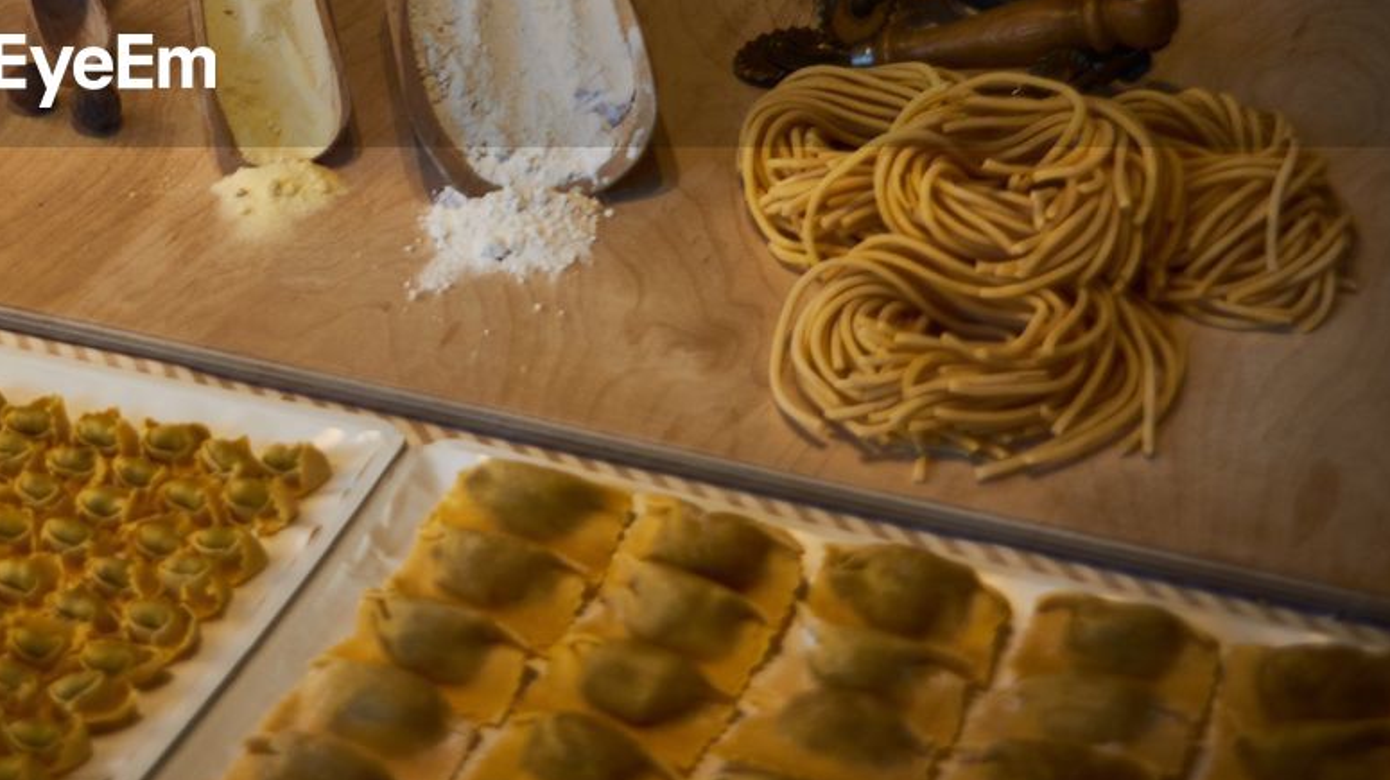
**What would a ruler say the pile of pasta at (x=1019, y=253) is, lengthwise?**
~26 cm

